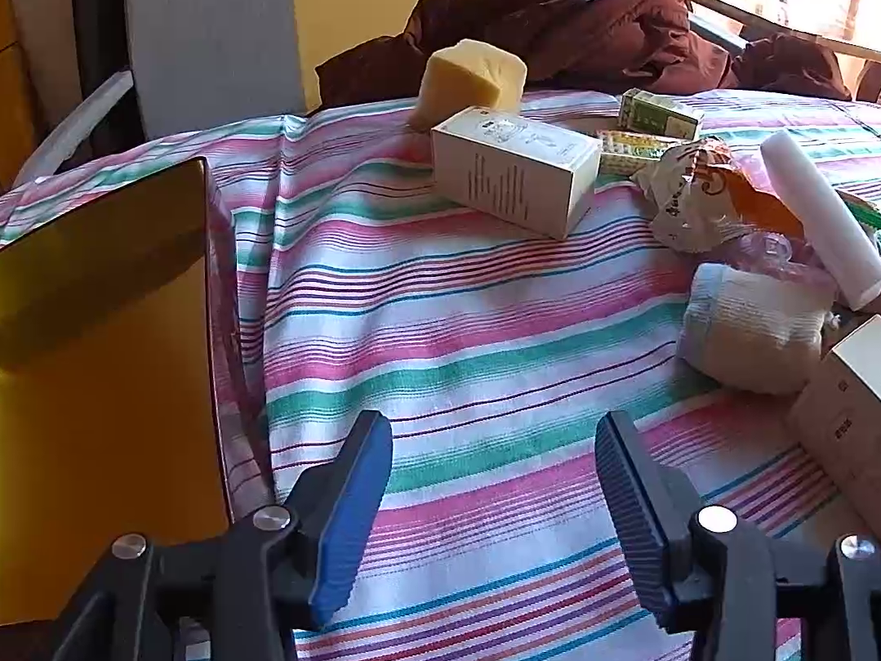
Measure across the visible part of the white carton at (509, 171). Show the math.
True span: about 6.8 cm
Edge pixels: (495, 215), (528, 118)
Span in the image = sqrt((528 - 495)^2 + (215 - 118)^2) = 102 px
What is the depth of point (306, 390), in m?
0.208
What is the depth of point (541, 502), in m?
0.181
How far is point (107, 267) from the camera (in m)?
0.284
